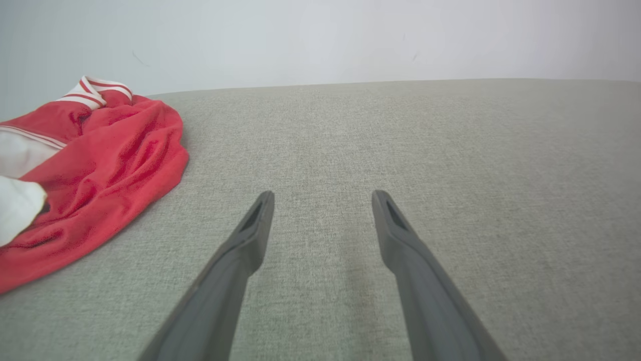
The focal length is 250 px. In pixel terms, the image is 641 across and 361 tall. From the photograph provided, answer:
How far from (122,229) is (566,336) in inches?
11.02

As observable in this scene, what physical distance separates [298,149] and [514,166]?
18.8 centimetres

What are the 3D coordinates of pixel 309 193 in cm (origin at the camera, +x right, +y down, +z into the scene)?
(-0.8, 0.1, 18.6)

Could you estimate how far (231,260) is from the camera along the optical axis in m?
0.07

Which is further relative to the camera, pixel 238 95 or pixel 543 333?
pixel 238 95

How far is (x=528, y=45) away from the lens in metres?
0.52

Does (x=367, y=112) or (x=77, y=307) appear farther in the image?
(x=367, y=112)

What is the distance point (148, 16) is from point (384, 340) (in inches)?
25.72

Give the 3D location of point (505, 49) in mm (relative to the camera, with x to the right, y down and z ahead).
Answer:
(414, -318, 525)

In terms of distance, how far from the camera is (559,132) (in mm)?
240

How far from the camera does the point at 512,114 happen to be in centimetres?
27.0

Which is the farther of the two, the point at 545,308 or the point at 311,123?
the point at 311,123

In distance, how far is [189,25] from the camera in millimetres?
474

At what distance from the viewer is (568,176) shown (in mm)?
193

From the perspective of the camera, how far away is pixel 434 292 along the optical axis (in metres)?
0.06

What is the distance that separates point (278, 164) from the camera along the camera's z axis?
0.691 ft

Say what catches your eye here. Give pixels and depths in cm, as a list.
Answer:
- garment (100, 171): 17.7 cm

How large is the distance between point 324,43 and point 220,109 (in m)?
0.32
